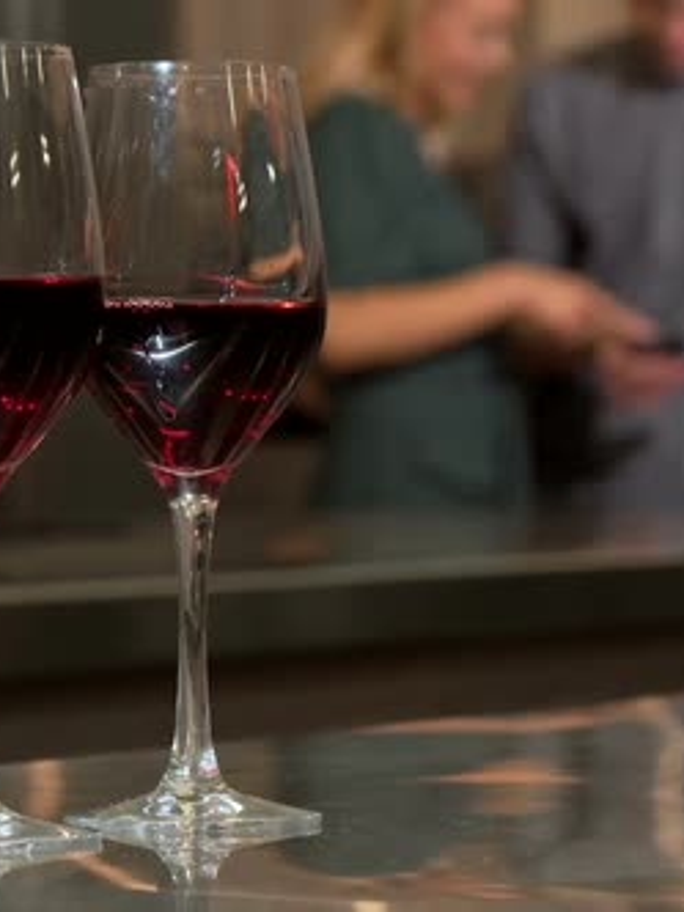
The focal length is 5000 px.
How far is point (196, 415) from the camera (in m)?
1.47
